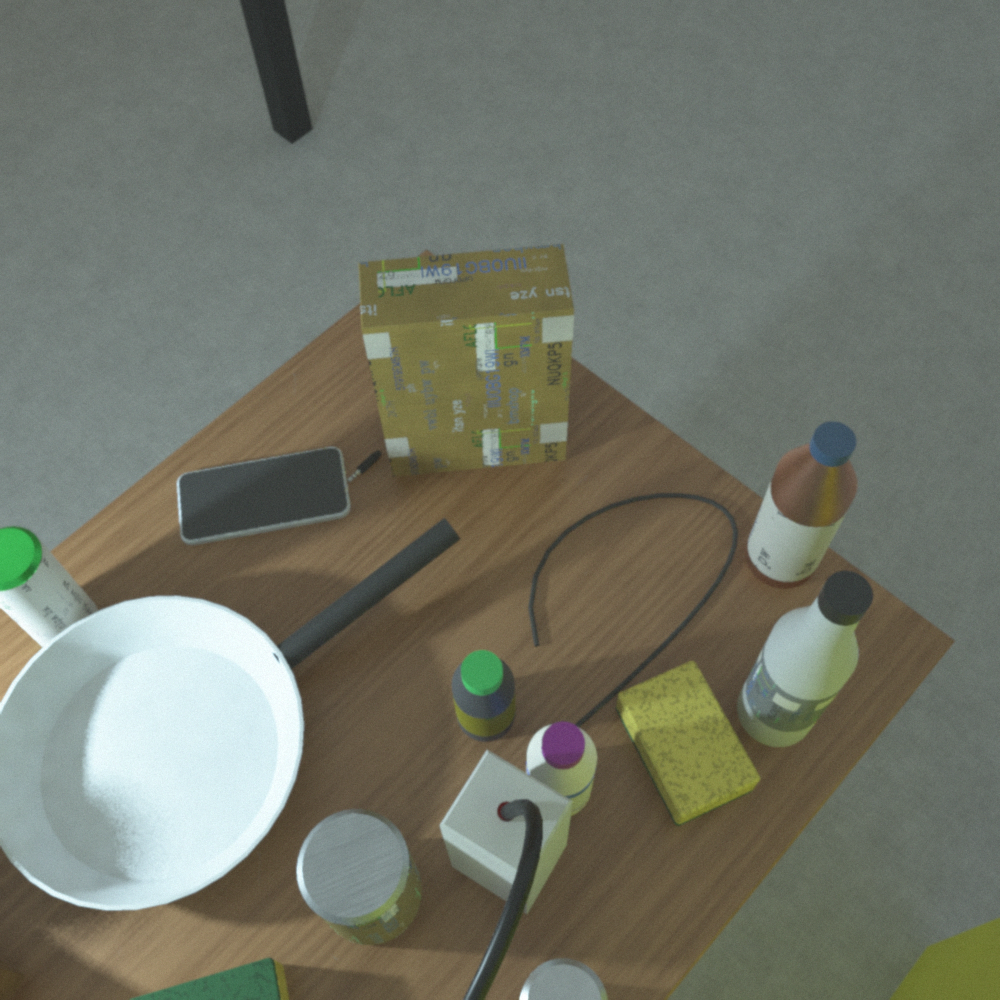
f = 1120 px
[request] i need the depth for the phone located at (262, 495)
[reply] roughly 98.4 cm
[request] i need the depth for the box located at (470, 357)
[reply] roughly 85.3 cm
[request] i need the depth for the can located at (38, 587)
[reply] roughly 83.0 cm
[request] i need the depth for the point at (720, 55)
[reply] roughly 228.2 cm
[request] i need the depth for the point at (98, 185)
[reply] roughly 214.6 cm
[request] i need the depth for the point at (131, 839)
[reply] roughly 84.8 cm
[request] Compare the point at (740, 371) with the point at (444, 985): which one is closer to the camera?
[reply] the point at (444, 985)
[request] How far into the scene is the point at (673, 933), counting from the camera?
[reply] roughly 81.2 cm
